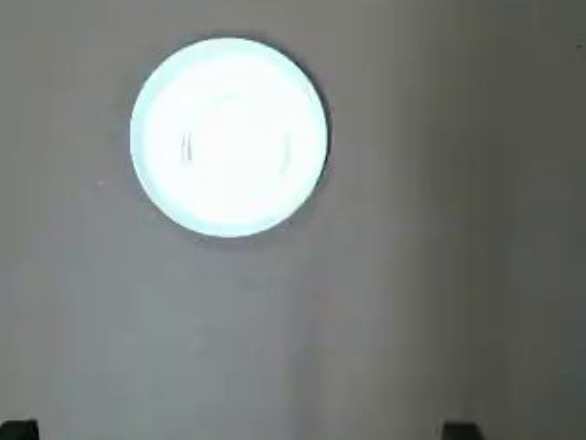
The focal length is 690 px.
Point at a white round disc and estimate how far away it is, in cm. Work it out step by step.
Position in the image: (229, 127)
Endpoints: (159, 67), (298, 207)
Span in the image = √((298 − 159)² + (207 − 67)²) = 197 px
True span ≈ 18.5 cm
Depth = focal length × true span / span in the image = 690 × 18.5 / 197 = 64.8 cm
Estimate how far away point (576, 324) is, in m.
0.66
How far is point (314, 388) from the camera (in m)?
0.68
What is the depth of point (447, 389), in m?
0.67
